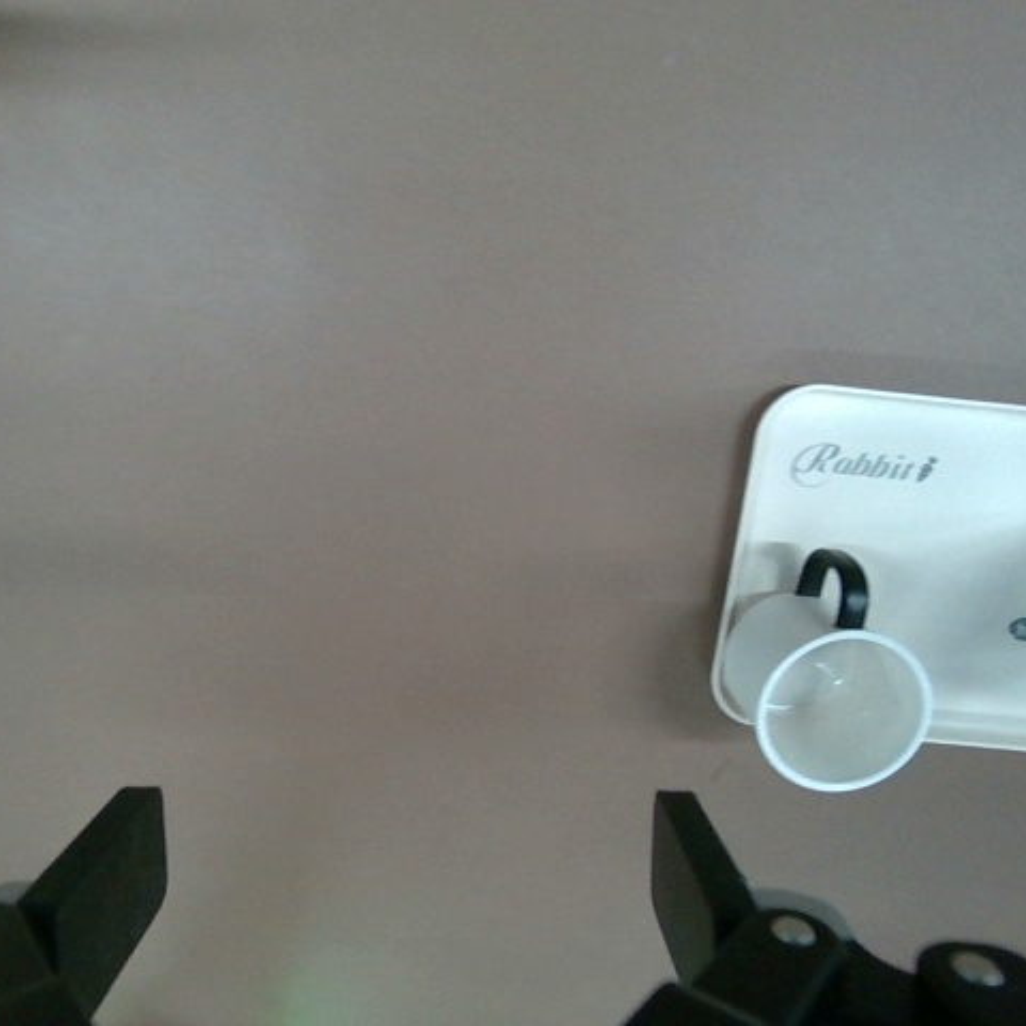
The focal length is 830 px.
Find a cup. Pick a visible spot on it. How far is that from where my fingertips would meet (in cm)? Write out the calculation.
Where the fingertips would meet: at (407, 835), depth: about 16.4 cm
Cup: at (834, 693), depth: about 53.9 cm
Ahead = object depth - fingertip depth = 53.9 - 16.4 = 37.5 cm
Right of the fingertips: about 25.5 cm
Down from the fingertips: about 5.0 cm
Straight-line distance = sqrt(ahead^2 + right^2 + down^2) = sqrt(37.5^2 + 25.5^2 + 5.0^2) = 45.6 cm
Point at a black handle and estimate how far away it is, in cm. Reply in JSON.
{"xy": [853, 597], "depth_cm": 44.8}
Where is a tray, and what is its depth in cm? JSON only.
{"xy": [969, 507], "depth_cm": 51.3}
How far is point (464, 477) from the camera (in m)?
0.52
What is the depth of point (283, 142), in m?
0.47
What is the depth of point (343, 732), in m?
0.56
